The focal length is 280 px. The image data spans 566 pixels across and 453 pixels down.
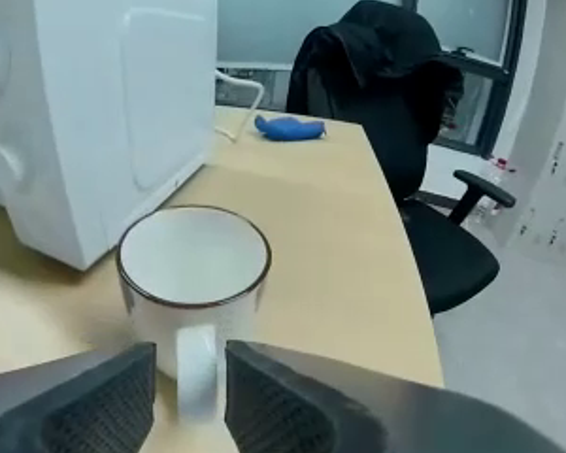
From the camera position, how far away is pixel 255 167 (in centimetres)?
46.0

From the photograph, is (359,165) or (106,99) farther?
(359,165)

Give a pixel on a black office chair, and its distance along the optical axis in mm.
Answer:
(391, 65), 871 mm

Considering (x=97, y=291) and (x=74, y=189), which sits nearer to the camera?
(x=74, y=189)

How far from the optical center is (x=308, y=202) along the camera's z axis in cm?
38.9

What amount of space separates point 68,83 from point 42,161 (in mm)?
57

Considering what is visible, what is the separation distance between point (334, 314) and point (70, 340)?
20.6cm

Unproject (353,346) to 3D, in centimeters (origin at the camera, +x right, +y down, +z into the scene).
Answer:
(5.6, 8.9, 21.8)

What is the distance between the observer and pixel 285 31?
2.119 m

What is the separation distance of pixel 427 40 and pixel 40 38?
1.138 meters

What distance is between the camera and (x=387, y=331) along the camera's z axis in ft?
0.772

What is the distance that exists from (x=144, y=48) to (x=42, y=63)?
4.29 inches

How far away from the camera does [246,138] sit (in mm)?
574

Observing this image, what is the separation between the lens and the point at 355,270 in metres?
0.291

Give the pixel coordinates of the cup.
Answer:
(193, 259)

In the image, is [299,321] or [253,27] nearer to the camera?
[299,321]

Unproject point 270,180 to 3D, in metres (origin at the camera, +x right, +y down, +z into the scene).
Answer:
(-0.017, -0.069, 0.428)

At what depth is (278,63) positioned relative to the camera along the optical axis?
2274mm

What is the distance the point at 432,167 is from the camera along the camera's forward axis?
224.8cm
